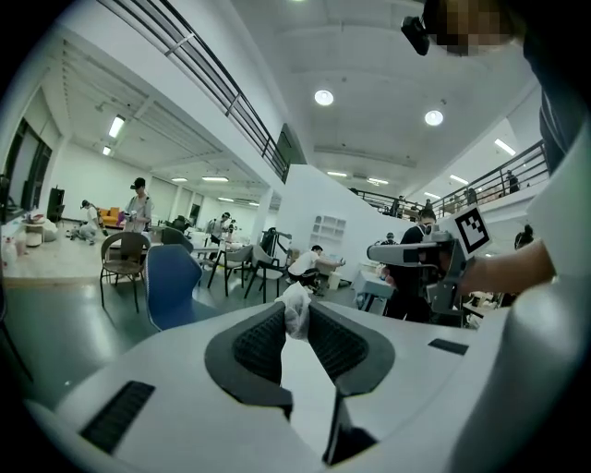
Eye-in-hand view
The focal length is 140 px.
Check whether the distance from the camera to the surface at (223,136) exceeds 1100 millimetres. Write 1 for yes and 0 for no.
1
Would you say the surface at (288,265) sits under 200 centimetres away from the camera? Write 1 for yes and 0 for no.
0
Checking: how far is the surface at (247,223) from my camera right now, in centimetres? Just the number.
826.6
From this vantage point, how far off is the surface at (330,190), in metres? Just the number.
5.010
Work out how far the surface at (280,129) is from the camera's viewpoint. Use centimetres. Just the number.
467.9
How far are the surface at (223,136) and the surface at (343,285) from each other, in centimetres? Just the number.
495.6
